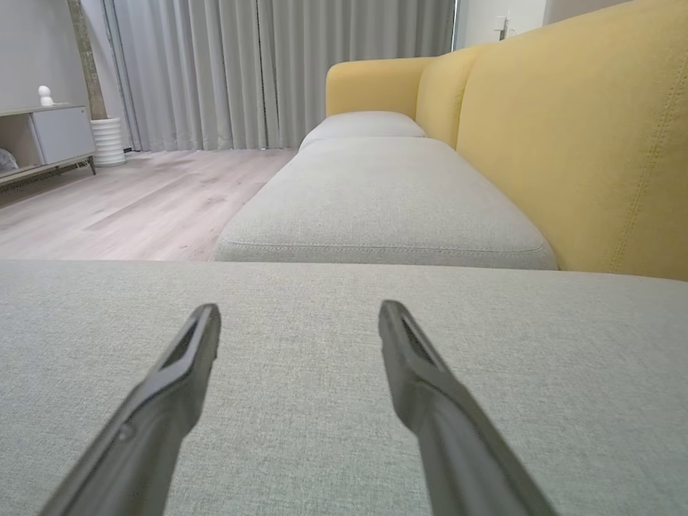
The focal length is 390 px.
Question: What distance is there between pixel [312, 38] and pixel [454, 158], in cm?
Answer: ~270.2 cm

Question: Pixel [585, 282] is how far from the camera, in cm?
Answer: ~44.6 cm

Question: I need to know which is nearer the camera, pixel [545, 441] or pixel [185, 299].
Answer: pixel [545, 441]

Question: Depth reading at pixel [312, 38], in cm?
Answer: ~331.9 cm

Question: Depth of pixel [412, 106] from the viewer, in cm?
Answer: ~265.9 cm

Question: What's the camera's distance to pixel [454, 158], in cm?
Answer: ~116.4 cm

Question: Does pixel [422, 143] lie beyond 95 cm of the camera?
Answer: yep

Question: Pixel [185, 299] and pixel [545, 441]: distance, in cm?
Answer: ~30.4 cm

